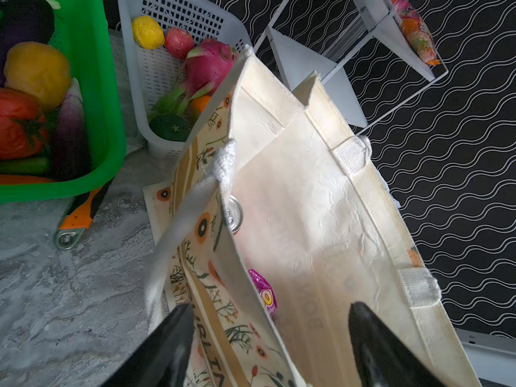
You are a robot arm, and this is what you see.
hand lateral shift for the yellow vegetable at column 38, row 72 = left: 28.8 cm
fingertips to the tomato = 34.2 cm
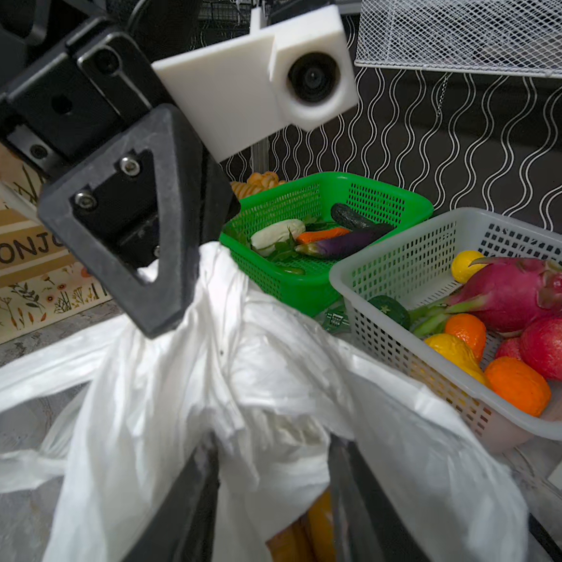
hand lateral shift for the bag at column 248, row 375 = left: 0.6 cm
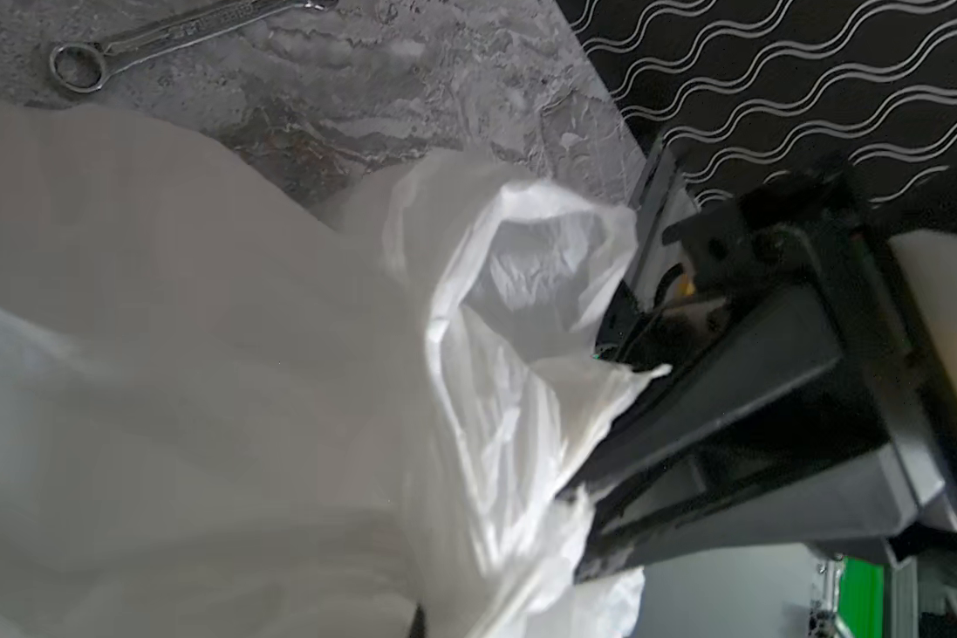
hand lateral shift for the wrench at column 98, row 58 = left: 16.8 cm
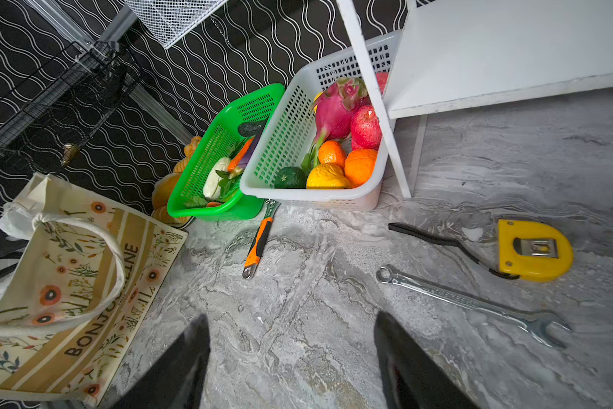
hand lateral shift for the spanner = right: 23.7 cm
